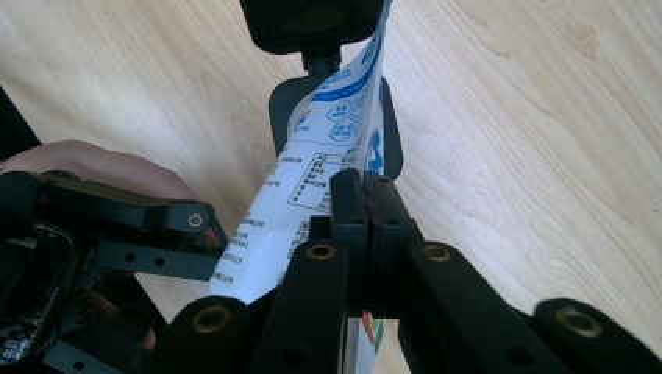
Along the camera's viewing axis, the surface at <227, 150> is 27.7 centimetres out.
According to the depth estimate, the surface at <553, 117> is 29.0 centimetres from the camera.
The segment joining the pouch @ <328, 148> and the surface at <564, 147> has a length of 24.6 centimetres.
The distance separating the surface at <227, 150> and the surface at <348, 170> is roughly 18.5 centimetres.
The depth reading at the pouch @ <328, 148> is 14.9 centimetres.
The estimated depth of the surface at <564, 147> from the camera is 28.9 centimetres.
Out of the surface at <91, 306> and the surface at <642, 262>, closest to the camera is the surface at <91, 306>.
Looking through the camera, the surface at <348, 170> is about 11.8 centimetres away.
